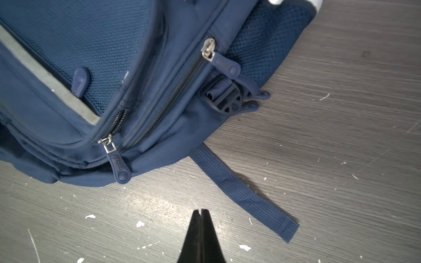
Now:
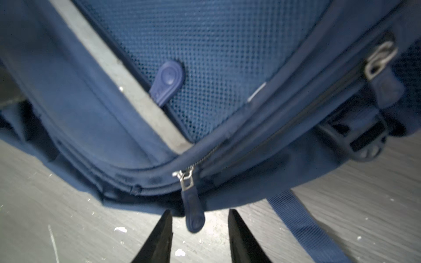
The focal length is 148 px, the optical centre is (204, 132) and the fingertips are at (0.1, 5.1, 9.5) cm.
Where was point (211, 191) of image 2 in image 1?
[138, 157]
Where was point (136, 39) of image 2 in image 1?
[59, 57]
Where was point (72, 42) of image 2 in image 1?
[19, 66]
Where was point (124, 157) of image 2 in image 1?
[64, 136]
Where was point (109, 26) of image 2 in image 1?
[42, 52]
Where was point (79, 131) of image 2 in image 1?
[35, 124]
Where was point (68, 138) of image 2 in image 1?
[27, 130]
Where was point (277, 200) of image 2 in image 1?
[203, 162]
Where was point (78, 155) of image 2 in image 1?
[39, 147]
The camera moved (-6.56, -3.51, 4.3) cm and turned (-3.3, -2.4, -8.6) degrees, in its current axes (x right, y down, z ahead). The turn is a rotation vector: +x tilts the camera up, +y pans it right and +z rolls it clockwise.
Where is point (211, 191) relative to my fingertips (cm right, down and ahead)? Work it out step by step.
Same point in image 1: (138, 157)
Lens distortion: small
Corrected for the turn = (138, 157) rotated by (3.3, 2.4, 8.6) degrees = (143, 139)
Disparity in x = 143 - 211 = -68 px
Pixels from centre = 143 - 204 = -61 px
Depth = (focal length · move right - pixels from centre · move ahead) / disparity = (148 · (-6.56) - (-61) · 4.3) / (-68) = (-970.88 - (-262.3)) / (-68) = -708.58 / (-68) = 10.4 cm
Right of the camera ≈ 0.5 cm
Down from the camera ≈ 3.9 cm
Offset = (right, down, depth) - fingertips = (0.5, 3.9, 10.4) - (0.1, 5.1, 9.5) = (0.4, -1.2, 0.9) cm
Between the fingers? maybe
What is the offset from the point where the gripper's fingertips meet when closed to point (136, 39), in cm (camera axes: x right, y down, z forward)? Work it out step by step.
Same point in image 1: (59, 57)
Lens distortion: small
Corrected for the turn = (59, 57) rotated by (3.3, 2.4, 8.6) degrees = (79, 28)
Disparity in x = 79 - 136 = -57 px
Pixels from centre = 79 - 204 = -125 px
Depth = (focal length · move right - pixels from centre · move ahead) / disparity = (148 · (-6.56) - (-125) · 4.3) / (-57) = (-970.88 - (-537.5)) / (-57) = -433.38 / (-57) = 7.6 cm
Right of the camera ≈ -3.5 cm
Down from the camera ≈ -4.5 cm
Offset = (right, down, depth) - fingertips = (-3.5, -4.5, 7.6) - (0.1, 5.1, 9.5) = (-3.6, -9.6, -1.9) cm
Between the fingers? no
